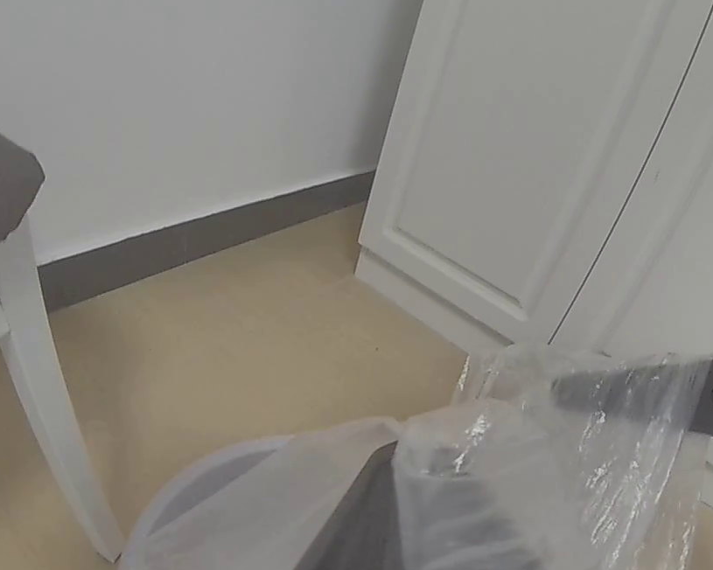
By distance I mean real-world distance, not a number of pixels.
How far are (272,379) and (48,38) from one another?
54.7cm

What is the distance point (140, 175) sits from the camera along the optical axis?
665mm

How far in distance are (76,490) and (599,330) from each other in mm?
657

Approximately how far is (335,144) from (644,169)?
66.7cm

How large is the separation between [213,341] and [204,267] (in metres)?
0.191

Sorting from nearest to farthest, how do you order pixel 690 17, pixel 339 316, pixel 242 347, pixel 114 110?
pixel 690 17, pixel 114 110, pixel 242 347, pixel 339 316

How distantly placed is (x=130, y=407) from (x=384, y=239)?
49.6 cm

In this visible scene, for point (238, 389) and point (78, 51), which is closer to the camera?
point (78, 51)

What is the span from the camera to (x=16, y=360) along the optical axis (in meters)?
0.235

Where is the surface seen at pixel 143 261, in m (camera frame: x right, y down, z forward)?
(-0.371, -0.033, 0.763)

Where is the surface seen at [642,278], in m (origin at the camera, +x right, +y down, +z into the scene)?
(0.389, 0.000, 0.547)

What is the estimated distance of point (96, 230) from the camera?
66.0 centimetres

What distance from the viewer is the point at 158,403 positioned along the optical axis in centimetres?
60.1

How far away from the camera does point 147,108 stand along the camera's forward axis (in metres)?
0.608

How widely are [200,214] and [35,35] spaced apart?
0.421 meters

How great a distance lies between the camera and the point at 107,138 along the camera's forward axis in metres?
0.587

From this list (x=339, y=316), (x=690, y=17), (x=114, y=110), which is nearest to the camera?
(x=690, y=17)

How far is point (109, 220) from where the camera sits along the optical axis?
26.35 inches

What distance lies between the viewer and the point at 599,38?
0.466m

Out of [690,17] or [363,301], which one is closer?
[690,17]

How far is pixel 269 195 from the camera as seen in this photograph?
0.918 m

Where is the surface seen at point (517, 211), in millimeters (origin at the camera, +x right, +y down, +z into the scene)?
(238, -107, 637)
